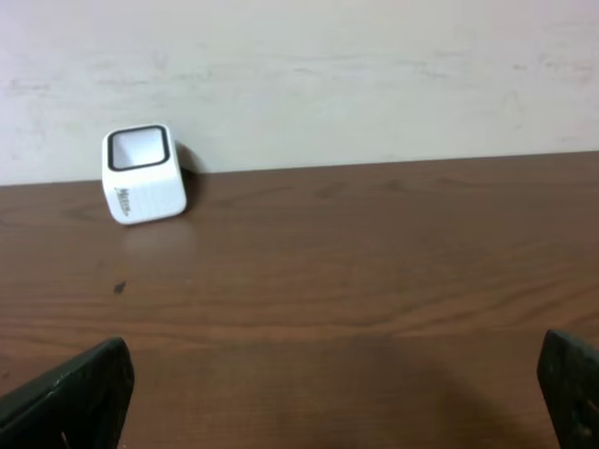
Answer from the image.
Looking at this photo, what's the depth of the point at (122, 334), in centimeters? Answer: That's 35.0 centimeters.
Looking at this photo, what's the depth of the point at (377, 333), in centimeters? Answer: That's 32.2 centimeters.
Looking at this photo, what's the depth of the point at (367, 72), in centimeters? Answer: That's 52.3 centimeters.
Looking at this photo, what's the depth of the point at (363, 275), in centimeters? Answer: That's 38.5 centimeters.
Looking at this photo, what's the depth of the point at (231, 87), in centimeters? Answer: That's 54.3 centimeters.
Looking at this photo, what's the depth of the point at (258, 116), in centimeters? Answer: That's 56.2 centimeters.
